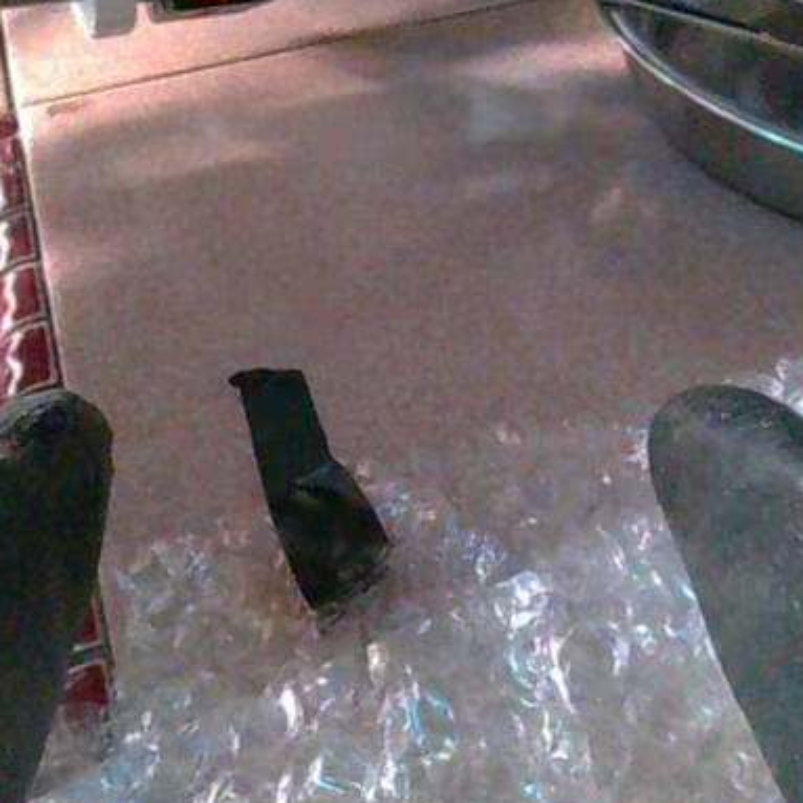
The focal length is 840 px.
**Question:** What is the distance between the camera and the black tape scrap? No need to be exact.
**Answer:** 15 centimeters

